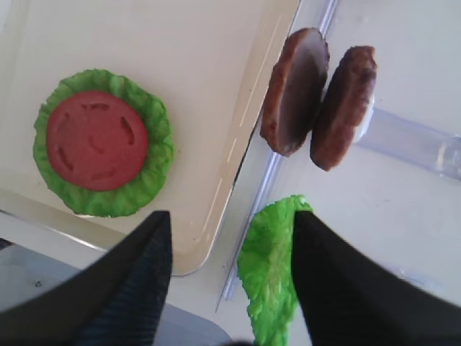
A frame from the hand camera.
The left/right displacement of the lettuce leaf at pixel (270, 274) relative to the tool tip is 3.1 centimetres right.
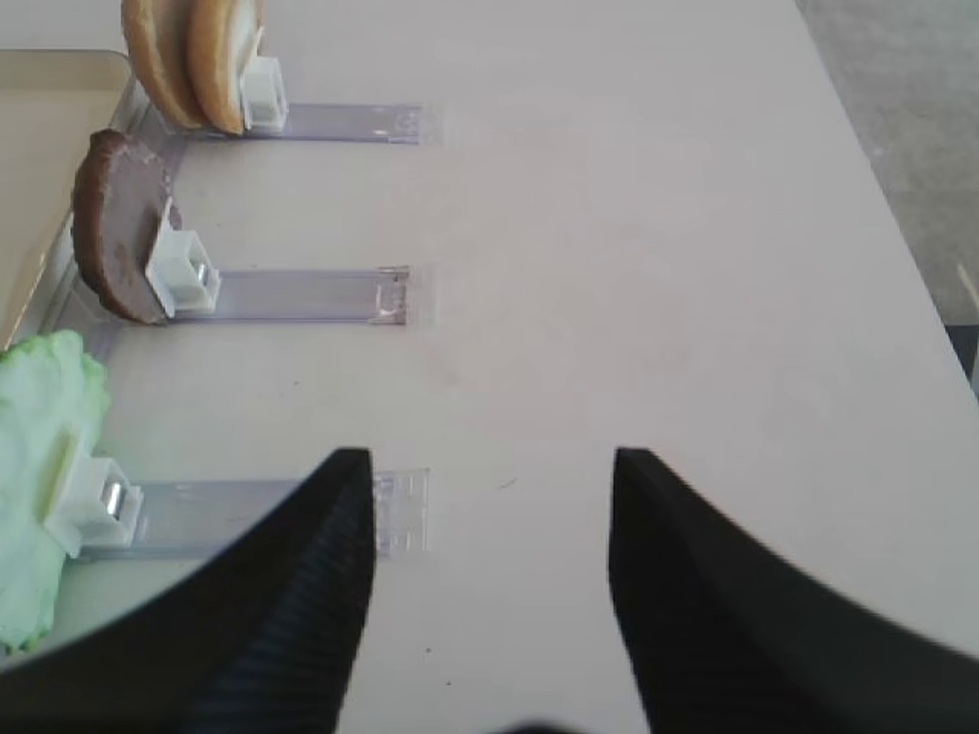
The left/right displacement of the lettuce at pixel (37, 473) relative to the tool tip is 16.6 centimetres left.
